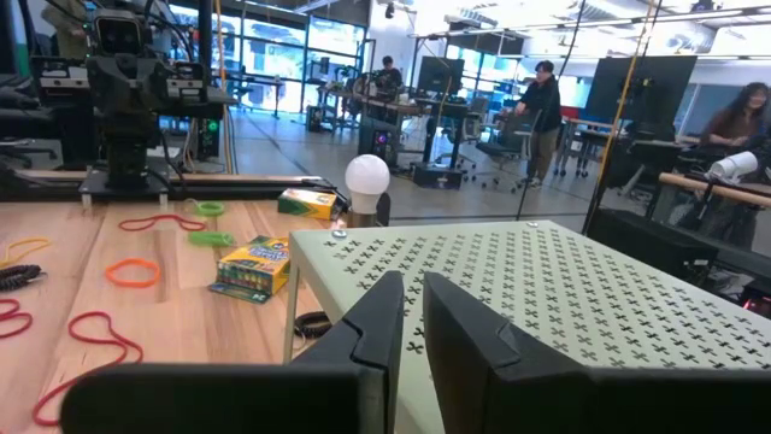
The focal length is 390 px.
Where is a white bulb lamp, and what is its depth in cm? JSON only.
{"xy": [368, 175], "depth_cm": 50.1}
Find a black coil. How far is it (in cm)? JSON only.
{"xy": [28, 273], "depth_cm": 40.5}
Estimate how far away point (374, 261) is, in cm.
21.7
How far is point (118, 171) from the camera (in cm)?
64.1
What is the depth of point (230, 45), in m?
4.337
